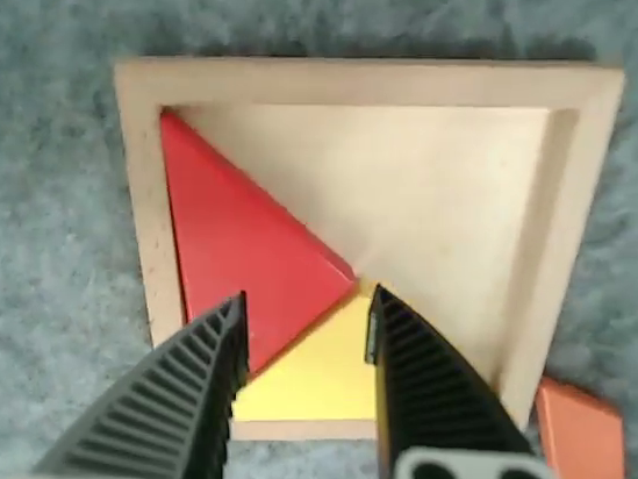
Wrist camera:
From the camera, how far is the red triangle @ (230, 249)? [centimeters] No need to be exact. It's about 15 cm away.
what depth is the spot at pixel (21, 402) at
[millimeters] Maybe 181 mm.
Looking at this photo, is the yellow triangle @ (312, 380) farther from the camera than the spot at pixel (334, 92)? yep
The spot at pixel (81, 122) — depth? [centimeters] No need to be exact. 14 cm from the camera.
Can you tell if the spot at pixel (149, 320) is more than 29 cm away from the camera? nope
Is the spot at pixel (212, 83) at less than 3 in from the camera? nope
